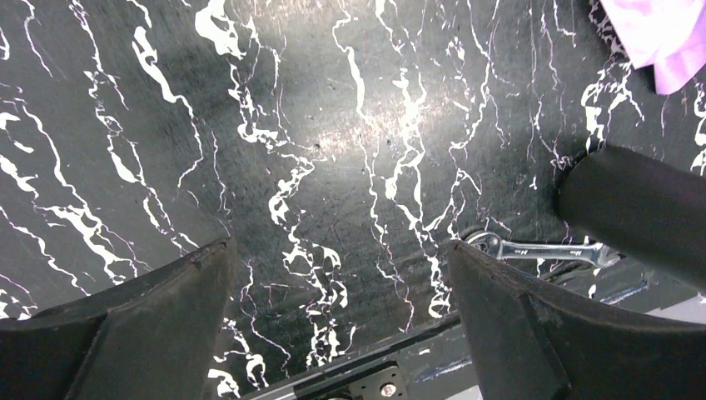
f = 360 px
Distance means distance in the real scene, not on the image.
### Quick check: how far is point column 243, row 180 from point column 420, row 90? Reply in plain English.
My estimate is 17.0 cm.

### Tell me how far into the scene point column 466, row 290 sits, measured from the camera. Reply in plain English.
Depth: 13.0 cm.

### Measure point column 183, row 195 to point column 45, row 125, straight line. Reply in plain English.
10.4 cm or so.

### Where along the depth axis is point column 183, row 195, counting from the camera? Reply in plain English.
29.8 cm.

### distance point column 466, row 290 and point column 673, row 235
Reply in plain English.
Just about 27.0 cm.

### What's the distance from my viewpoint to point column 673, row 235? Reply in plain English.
About 28.7 cm from the camera.

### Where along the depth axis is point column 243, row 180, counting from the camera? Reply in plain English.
I'd estimate 30.5 cm.

